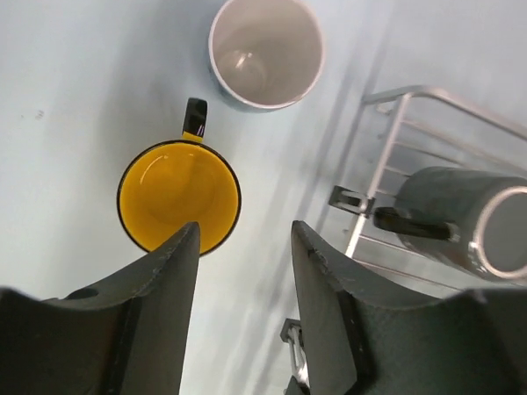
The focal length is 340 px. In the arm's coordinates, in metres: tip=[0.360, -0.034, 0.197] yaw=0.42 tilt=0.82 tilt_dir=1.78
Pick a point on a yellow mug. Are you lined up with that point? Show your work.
Yellow mug: pixel (178, 183)
Where the gripper would land if lowered vertically: (206, 191)
Offset right in the picture ≈ -0.025 m
Offset up in the picture ≈ 0.009 m
Picture right, in the arm's axes = (cos(yaw), sin(yaw)) = (cos(0.42), sin(0.42)) = (0.913, 0.408)
Picture up, in the arm's axes = (-sin(yaw), cos(yaw)) = (-0.408, 0.913)
Move = offset right × picture right + offset up × picture up = -0.025 × (0.913, 0.408) + 0.009 × (-0.408, 0.913) = (-0.026, -0.002) m
Target = tip + move = (0.360, -0.034) + (-0.026, -0.002) = (0.334, -0.036) m
Distance to move = √((-0.026)² + (-0.002)²) = 0.026 m
Lined up (within 0.02 m)? 0.026 ≥ 0.02, so no
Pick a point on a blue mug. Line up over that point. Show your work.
Blue mug: pixel (266, 40)
Where the gripper would land if lowered vertically: (206, 191)
Offset right in the picture ≈ 0.051 m
Offset up in the picture ≈ 0.132 m
Picture right, in the arm's axes = (cos(yaw), sin(yaw)) = (cos(0.42), sin(0.42)) = (0.913, 0.408)
Picture up, in the arm's axes = (-sin(yaw), cos(yaw)) = (-0.408, 0.913)
Move = offset right × picture right + offset up × picture up = 0.051 × (0.913, 0.408) + 0.132 × (-0.408, 0.913) = (-0.007, 0.141) m
Target = tip + move = (0.360, -0.034) + (-0.007, 0.141) = (0.353, 0.107) m
Distance to move = √((-0.007)² + 0.141²) = 0.141 m
Lined up before the move (within 0.02 m)? 0.141 ≥ 0.02, so no
